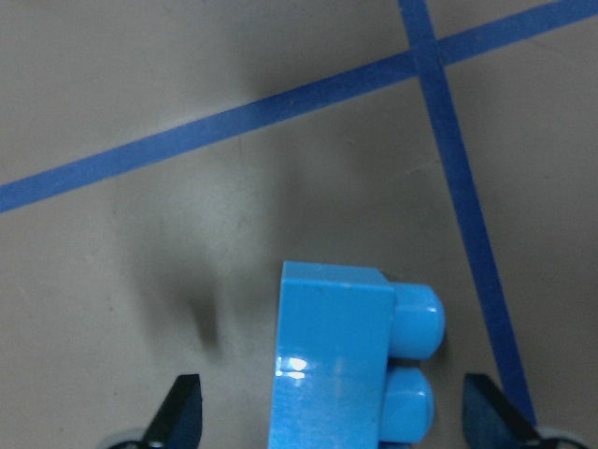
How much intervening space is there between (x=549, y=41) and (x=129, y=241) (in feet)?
0.59

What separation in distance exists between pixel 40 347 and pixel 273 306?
0.10m

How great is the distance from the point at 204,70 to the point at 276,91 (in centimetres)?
2.8

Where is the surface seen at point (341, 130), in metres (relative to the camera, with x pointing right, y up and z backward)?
(0.015, 0.037, -0.166)

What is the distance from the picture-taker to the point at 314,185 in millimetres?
169

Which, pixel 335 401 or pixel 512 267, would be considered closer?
pixel 335 401

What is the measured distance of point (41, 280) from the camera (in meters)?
0.17

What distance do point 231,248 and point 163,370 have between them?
58mm

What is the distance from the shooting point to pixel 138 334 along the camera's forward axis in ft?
0.57

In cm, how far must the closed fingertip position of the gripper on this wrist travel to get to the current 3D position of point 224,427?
5.5

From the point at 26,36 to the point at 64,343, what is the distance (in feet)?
0.39

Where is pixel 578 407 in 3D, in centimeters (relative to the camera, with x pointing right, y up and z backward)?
(11.6, -7.6, -18.0)

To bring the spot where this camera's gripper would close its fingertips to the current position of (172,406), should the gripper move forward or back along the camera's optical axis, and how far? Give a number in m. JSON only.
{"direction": "back", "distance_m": 0.036}

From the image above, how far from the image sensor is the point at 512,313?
17.5 centimetres

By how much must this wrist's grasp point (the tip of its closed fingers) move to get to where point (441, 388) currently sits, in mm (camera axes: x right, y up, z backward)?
(45, -10, -19)

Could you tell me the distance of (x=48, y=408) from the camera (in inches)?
7.01

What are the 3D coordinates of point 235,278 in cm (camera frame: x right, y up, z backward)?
(-2.6, -2.1, -17.2)

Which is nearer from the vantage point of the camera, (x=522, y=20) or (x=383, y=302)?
(x=383, y=302)

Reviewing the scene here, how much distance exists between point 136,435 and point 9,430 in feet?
0.17

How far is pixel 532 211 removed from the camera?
0.17 metres

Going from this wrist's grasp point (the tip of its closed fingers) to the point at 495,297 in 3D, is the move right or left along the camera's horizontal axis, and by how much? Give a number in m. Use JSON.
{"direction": "right", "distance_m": 0.066}

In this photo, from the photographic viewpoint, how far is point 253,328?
0.17 metres

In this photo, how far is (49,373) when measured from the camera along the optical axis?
17.6 centimetres

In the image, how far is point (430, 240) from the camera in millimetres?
172

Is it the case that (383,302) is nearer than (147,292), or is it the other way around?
(383,302)
